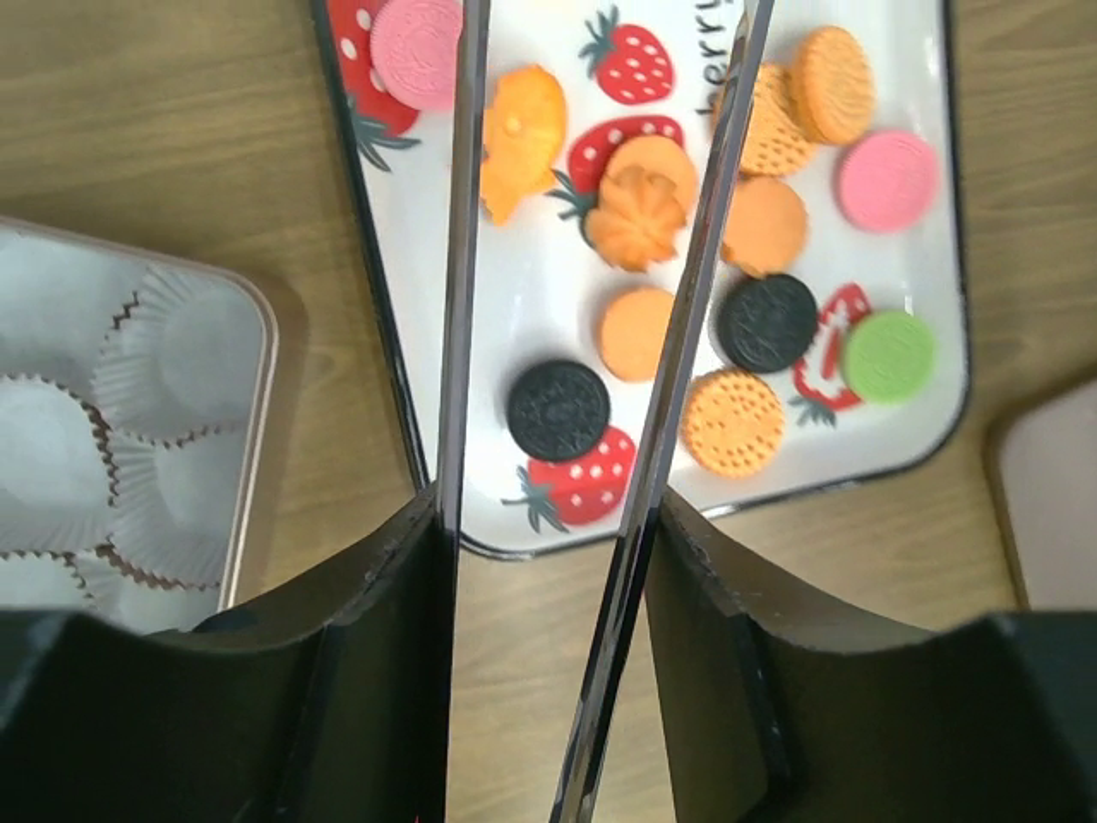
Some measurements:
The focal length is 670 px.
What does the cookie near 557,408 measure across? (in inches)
roughly 1.8 in
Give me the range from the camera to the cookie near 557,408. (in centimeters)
About 29.3 cm.
